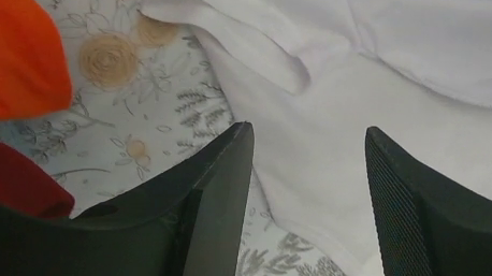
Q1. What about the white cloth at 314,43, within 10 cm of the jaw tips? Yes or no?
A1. No

